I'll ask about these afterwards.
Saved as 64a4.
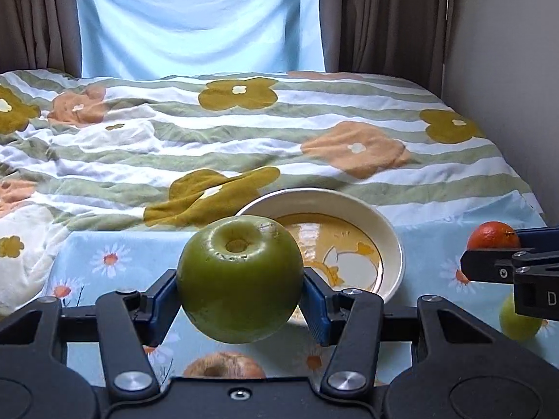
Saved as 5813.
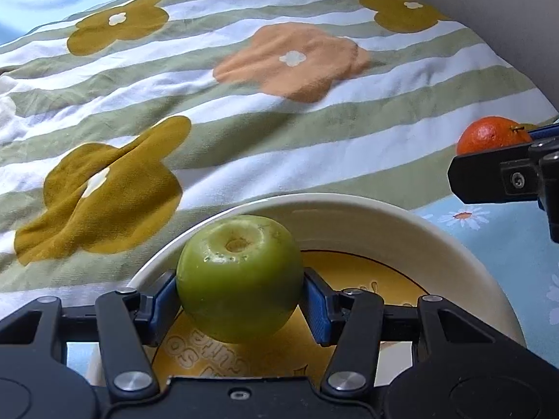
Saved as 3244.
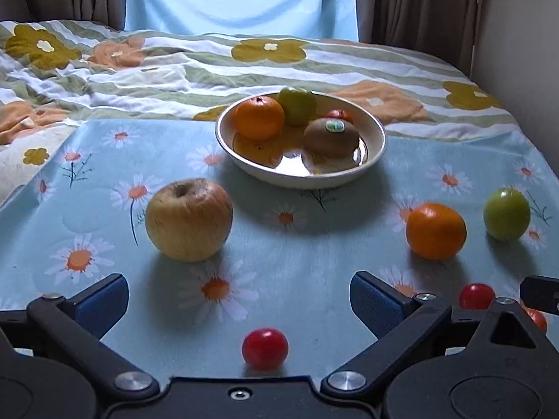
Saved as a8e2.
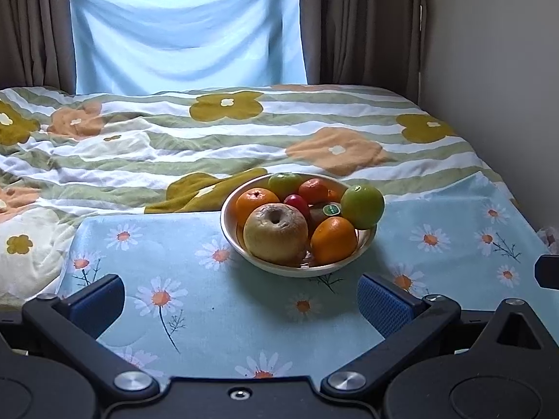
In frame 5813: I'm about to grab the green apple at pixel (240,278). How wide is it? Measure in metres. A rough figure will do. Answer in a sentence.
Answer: The physical width of the green apple at pixel (240,278) comes out to 0.05 m.
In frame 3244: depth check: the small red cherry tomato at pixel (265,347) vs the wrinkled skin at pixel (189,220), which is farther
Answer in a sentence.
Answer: Between the small red cherry tomato at pixel (265,347) and the wrinkled skin at pixel (189,220), the more distant from the lens is the wrinkled skin.
